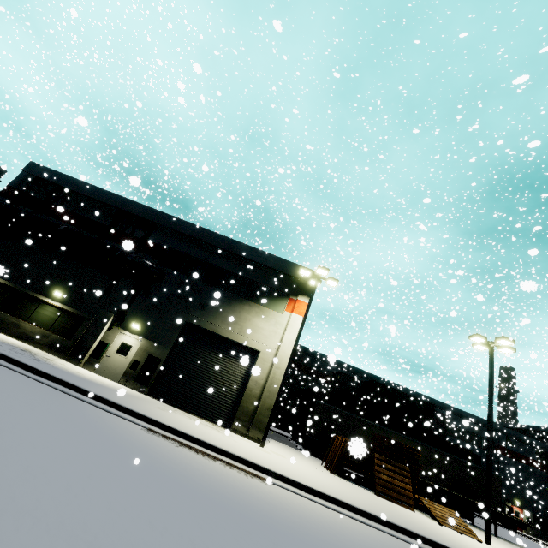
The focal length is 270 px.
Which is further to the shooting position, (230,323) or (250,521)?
(230,323)

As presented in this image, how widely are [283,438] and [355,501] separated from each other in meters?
17.3

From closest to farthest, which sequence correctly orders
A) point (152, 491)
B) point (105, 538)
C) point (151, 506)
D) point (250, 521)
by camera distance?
point (105, 538)
point (151, 506)
point (152, 491)
point (250, 521)

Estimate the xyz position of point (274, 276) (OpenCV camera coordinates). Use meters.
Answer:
(0.03, 0.15, 18.98)

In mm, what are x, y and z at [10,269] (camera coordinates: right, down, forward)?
(-16561, -296, 17234)

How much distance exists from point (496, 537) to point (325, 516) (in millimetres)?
18070

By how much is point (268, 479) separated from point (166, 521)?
299cm

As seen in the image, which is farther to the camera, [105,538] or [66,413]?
[66,413]

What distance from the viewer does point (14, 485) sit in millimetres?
3404

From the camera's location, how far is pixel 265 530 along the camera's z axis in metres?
5.09

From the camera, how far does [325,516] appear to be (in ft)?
24.7

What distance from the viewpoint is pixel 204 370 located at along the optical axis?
16.3 metres

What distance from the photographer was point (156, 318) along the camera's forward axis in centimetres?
1695

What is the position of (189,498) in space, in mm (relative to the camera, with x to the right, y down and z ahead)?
(-1567, 4175, 5090)

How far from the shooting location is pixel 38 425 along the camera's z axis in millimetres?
5562

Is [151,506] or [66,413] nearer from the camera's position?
[151,506]

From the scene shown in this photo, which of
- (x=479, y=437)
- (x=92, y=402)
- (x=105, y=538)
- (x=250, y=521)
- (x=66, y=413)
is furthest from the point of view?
(x=479, y=437)

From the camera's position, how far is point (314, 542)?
5520 mm

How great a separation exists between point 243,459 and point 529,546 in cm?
3083

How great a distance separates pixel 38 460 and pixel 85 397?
18.9ft

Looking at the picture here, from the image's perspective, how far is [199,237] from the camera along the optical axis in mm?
19297

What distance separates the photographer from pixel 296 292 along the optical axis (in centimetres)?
1866

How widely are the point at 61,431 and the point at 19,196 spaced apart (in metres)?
21.0
